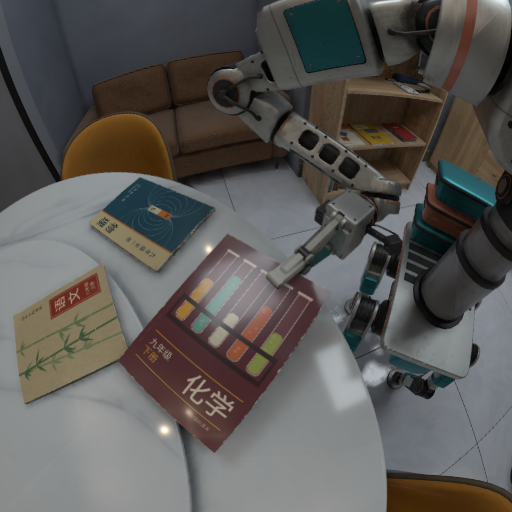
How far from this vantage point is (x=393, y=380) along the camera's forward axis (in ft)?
3.050

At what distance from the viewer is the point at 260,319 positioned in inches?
12.99

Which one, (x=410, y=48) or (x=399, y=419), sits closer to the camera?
(x=410, y=48)

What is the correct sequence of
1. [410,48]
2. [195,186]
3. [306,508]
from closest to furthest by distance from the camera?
1. [410,48]
2. [306,508]
3. [195,186]

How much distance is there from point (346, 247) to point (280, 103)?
0.277 m

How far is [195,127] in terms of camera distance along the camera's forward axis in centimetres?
141.8

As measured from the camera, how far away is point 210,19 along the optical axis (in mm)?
1343

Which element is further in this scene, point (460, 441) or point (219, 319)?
point (460, 441)

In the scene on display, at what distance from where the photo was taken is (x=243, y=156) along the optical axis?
1598 millimetres

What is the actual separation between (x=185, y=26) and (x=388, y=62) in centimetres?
198.5

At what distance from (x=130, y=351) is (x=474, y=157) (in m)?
2.315

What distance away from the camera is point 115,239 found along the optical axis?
493 mm

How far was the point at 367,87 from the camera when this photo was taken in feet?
3.334

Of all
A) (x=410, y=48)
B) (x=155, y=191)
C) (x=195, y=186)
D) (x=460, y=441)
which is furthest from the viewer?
(x=195, y=186)

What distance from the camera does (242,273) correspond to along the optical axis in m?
0.368

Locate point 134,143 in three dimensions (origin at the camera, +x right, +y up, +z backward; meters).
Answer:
(-0.421, 0.389, -0.760)

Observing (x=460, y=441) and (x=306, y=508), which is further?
(x=460, y=441)

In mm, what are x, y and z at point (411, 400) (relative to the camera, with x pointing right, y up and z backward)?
(722, -671, -904)

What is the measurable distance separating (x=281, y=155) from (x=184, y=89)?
0.879 metres

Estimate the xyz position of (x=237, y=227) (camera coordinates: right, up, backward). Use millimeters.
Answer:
(-37, 58, -516)

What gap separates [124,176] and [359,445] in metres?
0.814

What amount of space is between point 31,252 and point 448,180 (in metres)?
1.073

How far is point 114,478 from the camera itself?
0.231m
